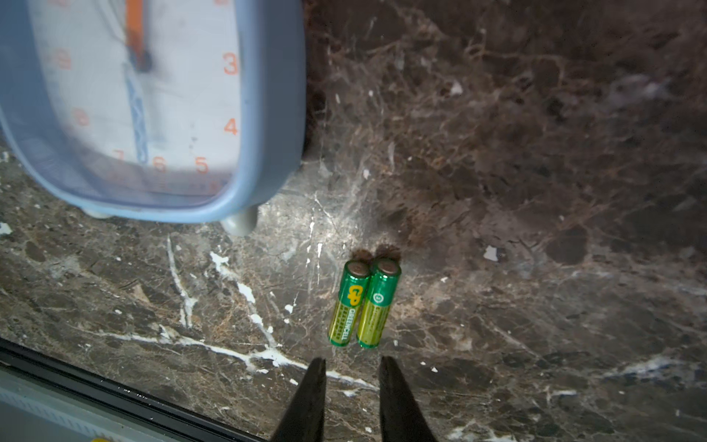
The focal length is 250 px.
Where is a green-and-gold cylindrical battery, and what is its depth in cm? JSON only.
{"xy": [357, 273], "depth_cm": 11.6}
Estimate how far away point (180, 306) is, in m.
0.174
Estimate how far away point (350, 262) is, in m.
0.123
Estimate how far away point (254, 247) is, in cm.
14.0
